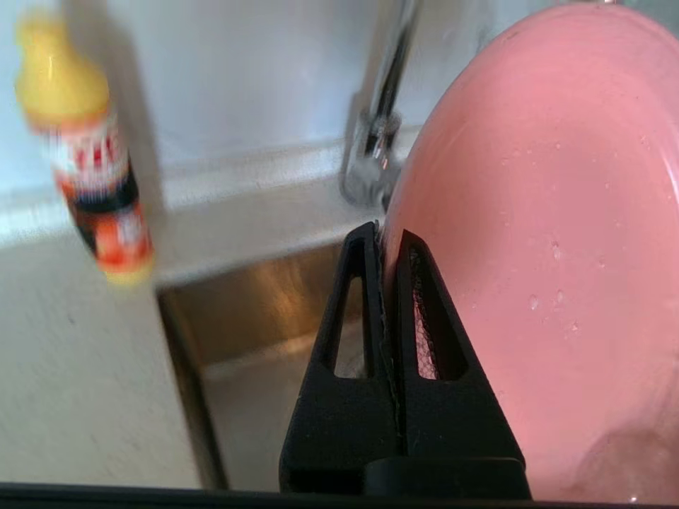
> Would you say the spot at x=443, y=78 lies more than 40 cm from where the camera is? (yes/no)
yes
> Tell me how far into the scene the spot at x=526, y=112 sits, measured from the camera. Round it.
15 cm
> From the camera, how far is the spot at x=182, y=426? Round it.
37 cm
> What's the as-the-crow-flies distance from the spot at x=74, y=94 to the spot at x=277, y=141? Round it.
24 cm
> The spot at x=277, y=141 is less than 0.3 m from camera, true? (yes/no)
no
